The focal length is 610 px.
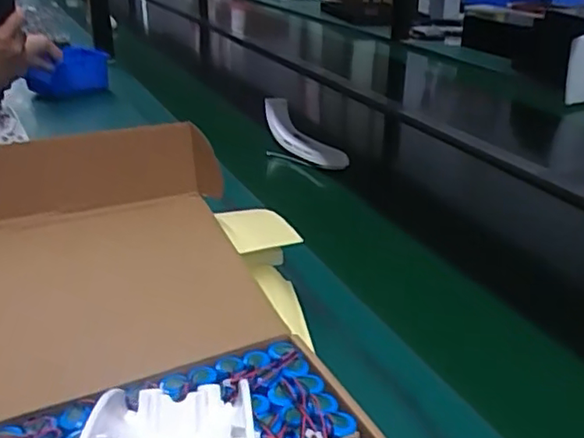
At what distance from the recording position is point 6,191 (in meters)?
0.497

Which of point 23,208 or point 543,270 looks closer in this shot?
point 23,208

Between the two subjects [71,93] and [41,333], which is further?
[71,93]

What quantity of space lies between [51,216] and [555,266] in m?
1.830

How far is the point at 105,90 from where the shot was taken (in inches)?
48.17

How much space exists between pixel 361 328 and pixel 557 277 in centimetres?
168.0

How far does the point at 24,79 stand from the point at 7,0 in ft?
1.348

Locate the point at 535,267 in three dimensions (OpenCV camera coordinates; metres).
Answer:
(0.827, 0.166, 2.028)

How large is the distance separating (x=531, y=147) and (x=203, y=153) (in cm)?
110.0

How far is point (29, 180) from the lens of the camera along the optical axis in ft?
1.651

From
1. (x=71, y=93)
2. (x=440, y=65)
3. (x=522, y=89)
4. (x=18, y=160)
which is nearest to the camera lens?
(x=18, y=160)

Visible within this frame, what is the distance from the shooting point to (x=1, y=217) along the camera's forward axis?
0.501 metres

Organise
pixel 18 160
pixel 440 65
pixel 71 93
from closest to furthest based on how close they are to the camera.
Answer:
pixel 18 160 → pixel 71 93 → pixel 440 65

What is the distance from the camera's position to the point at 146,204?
0.537 meters

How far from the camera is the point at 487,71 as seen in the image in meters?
1.676

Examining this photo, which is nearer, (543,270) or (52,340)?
(52,340)

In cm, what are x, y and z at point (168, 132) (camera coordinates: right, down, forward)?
(-10.7, -7.5, 52.8)

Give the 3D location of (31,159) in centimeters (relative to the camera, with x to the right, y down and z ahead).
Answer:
(-21.1, -4.8, 50.2)

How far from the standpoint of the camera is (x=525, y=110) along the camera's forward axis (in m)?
1.362

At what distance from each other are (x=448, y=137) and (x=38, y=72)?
31.09 inches

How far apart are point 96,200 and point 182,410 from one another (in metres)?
0.374

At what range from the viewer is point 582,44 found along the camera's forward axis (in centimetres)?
121.3

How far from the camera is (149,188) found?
1.755 feet
